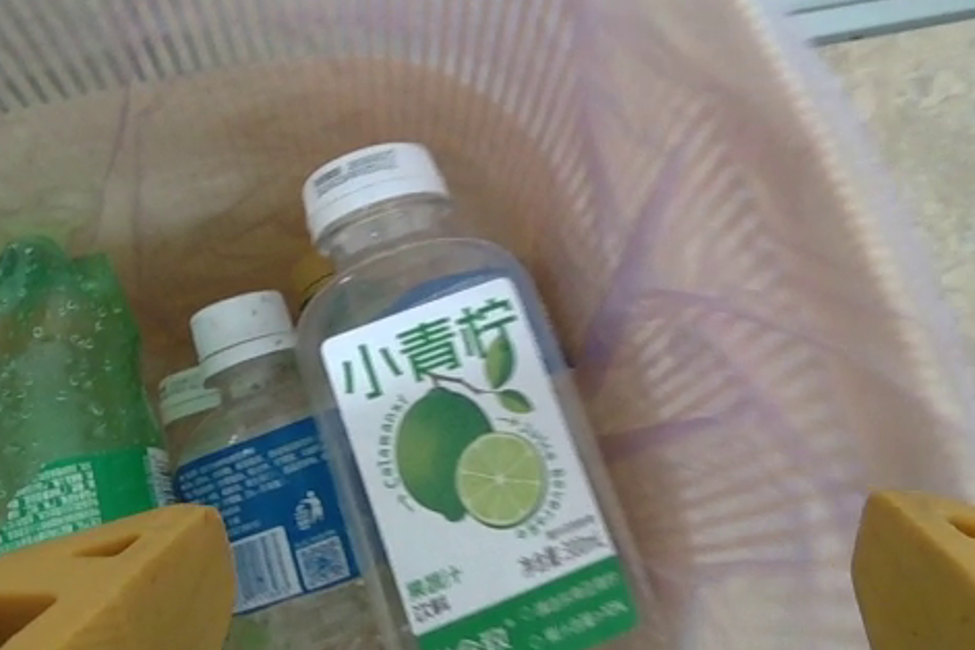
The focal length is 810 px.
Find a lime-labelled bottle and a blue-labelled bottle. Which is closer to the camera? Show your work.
Lime-labelled bottle: at (464, 470), depth ≈ 19.9 cm
Blue-labelled bottle: at (257, 470), depth ≈ 22.3 cm
Comparison: 19.9 < 22.3
Answer: lime-labelled bottle
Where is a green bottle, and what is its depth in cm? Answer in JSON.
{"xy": [19, 408], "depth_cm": 21.1}
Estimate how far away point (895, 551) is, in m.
0.083
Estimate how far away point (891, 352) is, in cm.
13.0
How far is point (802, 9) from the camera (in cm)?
56.2
